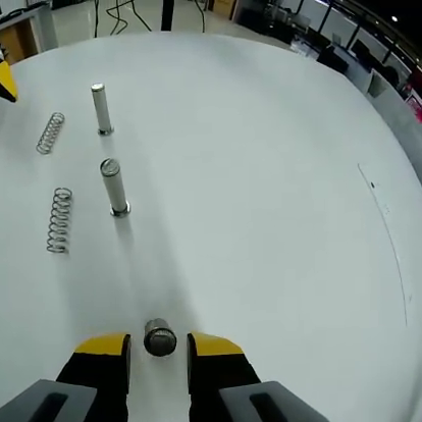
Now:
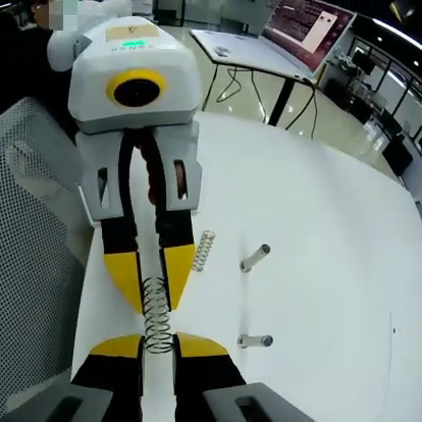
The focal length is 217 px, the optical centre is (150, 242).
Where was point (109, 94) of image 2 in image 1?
moved
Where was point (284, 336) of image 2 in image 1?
[194, 191]
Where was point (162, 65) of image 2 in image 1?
moved
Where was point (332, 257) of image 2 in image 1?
[242, 106]
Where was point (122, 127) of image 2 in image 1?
moved
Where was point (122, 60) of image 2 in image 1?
moved
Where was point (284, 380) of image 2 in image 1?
[223, 253]
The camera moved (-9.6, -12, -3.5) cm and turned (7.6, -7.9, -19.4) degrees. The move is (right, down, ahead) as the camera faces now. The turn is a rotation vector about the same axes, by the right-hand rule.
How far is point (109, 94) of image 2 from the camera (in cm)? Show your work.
Same point in image 1: it moved, so can't triangulate
Depth ≈ 8.3 cm
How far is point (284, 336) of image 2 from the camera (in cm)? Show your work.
Same point in image 1: (194, 191)
Lens distortion: too large to triangulate
Depth ≈ 21.4 cm
